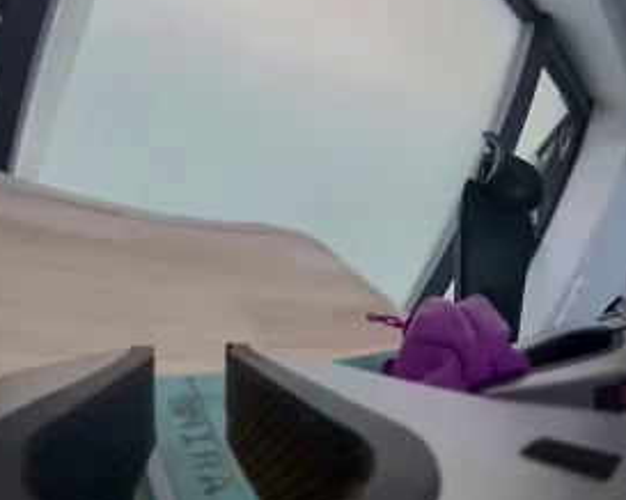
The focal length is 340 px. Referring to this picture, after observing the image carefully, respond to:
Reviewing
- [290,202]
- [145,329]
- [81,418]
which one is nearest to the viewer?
[81,418]

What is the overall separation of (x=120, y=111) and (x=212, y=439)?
72.7cm

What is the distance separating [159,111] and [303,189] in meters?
0.47

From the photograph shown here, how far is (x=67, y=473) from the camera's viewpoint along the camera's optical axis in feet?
0.19

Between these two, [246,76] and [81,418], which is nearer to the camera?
[81,418]

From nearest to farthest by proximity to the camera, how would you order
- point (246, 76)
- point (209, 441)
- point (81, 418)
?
point (81, 418)
point (209, 441)
point (246, 76)

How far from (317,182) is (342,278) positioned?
1.834 ft

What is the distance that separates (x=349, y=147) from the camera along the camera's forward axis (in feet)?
3.32

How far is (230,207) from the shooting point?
90.4 centimetres

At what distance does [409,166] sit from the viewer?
1.18 metres

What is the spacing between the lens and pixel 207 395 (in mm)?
164

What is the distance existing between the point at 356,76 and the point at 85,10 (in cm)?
71.3

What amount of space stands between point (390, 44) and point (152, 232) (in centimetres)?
89.5

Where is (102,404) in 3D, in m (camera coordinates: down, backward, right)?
(0.042, -0.074, -0.049)

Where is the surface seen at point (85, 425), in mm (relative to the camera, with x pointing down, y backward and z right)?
(44, -67, -49)

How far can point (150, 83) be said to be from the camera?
25.17 inches

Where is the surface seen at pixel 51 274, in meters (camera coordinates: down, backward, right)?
(0.026, -0.213, -0.192)

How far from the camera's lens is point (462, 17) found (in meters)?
1.01

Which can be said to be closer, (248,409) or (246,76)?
(248,409)

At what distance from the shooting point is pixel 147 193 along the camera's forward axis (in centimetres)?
76.5

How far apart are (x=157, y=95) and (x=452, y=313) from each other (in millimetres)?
720

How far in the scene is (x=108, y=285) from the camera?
0.795 ft
